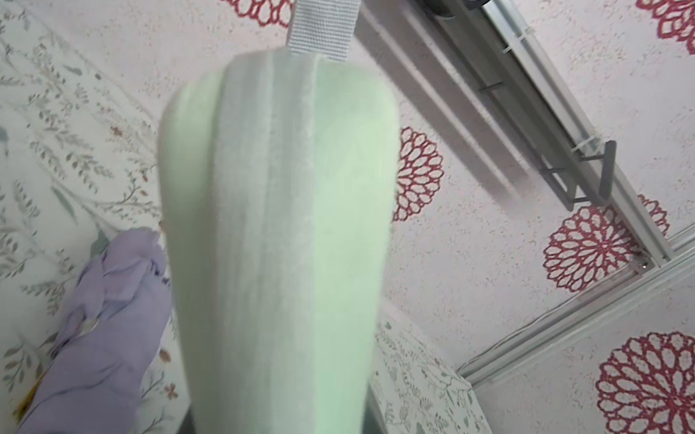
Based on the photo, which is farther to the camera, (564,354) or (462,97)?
(564,354)

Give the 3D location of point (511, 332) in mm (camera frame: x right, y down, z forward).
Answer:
(323, 214, 919)

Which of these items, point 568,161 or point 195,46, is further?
point 568,161

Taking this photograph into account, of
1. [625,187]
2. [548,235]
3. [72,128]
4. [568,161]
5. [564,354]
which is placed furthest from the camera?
[564,354]

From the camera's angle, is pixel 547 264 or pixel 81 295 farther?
pixel 547 264

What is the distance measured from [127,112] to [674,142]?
0.797 metres

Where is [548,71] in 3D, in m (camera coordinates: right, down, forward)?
(0.248, -0.175, 0.538)

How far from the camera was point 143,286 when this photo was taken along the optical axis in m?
0.272

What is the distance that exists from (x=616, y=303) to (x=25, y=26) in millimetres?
1004

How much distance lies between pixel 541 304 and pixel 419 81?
20.74 inches

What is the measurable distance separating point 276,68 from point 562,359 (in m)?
0.945

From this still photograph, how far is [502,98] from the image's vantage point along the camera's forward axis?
0.539 m

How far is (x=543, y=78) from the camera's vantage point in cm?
53.2

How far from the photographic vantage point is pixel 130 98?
1.497ft

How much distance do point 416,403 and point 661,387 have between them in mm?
422

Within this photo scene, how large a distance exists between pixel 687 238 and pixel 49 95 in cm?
97.9

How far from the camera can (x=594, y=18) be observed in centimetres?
56.6

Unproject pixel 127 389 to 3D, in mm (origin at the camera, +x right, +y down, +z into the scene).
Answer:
(-126, 91, 226)

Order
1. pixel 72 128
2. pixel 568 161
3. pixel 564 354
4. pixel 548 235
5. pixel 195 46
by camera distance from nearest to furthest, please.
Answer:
pixel 72 128, pixel 195 46, pixel 568 161, pixel 548 235, pixel 564 354

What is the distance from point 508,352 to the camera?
2.953ft

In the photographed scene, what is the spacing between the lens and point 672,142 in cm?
69.6

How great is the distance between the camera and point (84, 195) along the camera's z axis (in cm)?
32.5

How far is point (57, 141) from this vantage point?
331mm
